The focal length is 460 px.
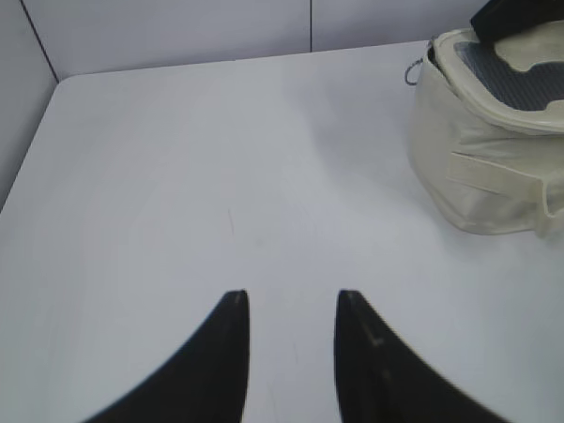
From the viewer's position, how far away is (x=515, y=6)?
40.0cm

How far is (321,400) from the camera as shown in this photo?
36.5 centimetres

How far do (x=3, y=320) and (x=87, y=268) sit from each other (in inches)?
3.22

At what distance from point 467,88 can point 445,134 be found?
53 mm

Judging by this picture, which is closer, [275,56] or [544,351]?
[544,351]

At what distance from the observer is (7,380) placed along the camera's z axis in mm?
387

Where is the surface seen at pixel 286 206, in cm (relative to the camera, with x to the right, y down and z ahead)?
(0.5, -0.5, 50.3)

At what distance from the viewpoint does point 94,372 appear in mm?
388

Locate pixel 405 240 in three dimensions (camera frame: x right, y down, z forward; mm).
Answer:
(124, 29, 465)

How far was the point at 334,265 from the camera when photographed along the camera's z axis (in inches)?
17.63

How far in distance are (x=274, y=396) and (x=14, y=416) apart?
0.665 ft

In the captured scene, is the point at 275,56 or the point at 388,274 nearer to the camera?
the point at 388,274

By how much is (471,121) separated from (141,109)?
1.452ft

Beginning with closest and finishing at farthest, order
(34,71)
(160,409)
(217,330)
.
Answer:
(160,409), (217,330), (34,71)

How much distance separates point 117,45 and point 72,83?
88mm

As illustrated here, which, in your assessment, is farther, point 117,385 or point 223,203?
point 223,203

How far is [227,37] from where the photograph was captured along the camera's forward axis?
0.710 metres

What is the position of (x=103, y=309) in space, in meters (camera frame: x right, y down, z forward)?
(-0.163, 0.090, 0.426)

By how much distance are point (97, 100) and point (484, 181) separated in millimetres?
522

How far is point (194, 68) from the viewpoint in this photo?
0.705 metres

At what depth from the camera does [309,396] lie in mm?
367

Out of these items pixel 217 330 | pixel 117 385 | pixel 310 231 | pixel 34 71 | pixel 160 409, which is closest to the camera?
pixel 160 409

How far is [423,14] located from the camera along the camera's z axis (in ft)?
2.442
